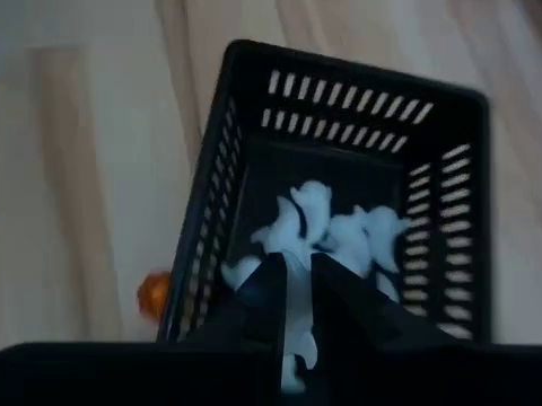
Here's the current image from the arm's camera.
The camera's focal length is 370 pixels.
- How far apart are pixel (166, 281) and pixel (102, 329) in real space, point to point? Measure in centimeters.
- 4 cm
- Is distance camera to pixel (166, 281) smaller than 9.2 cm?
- No
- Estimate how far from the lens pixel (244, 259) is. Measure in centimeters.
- 17 cm
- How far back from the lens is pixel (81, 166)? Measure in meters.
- 0.18 m
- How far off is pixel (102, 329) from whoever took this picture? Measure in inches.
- 6 in
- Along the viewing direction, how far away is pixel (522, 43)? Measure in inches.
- 10 in
